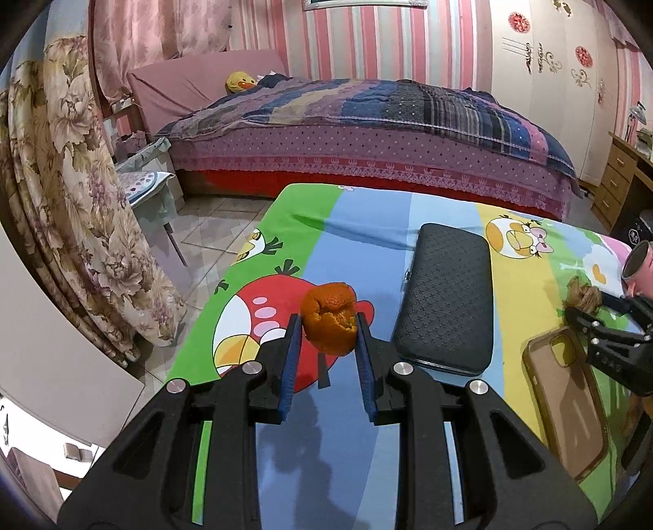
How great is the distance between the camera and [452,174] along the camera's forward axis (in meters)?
0.853

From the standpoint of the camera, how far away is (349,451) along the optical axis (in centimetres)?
12.7

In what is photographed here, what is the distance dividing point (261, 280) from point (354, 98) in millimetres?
986

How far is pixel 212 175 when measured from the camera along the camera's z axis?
50.34 inches

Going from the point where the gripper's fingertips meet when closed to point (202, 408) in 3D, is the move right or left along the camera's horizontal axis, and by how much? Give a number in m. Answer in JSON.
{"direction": "left", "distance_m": 0.038}

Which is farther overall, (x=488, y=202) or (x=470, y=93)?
(x=470, y=93)

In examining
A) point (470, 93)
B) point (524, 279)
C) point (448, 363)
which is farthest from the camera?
point (470, 93)

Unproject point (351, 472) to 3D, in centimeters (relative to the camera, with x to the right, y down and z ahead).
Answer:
(1.6, 13.4, 11.6)

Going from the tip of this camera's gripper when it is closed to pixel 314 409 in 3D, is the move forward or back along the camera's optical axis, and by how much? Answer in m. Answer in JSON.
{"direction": "forward", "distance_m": 0.020}

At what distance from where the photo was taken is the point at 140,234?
541mm

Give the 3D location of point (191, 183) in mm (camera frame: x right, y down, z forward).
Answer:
(-844, -475, 1368)

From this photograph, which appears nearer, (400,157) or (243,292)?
(243,292)

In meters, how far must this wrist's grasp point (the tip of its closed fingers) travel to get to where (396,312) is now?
0.094

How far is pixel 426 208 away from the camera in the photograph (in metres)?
0.301

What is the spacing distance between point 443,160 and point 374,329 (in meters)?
0.871

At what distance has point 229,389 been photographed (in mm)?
65

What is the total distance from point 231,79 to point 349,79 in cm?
121.1

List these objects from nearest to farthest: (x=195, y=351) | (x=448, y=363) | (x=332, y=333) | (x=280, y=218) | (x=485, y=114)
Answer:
(x=332, y=333) → (x=448, y=363) → (x=195, y=351) → (x=280, y=218) → (x=485, y=114)

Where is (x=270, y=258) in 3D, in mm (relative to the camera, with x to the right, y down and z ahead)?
(-59, -1, 261)

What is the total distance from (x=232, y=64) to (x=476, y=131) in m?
2.120

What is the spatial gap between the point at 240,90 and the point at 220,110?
2.481 feet

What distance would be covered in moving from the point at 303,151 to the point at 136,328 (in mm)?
913

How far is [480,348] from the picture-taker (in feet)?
0.511

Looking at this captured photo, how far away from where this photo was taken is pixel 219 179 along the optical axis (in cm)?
128.3

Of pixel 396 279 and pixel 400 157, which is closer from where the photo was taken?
pixel 396 279

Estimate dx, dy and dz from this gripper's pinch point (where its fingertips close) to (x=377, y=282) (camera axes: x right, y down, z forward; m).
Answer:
(0.047, -0.013, 0.098)

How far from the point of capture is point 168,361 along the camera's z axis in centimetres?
66.1
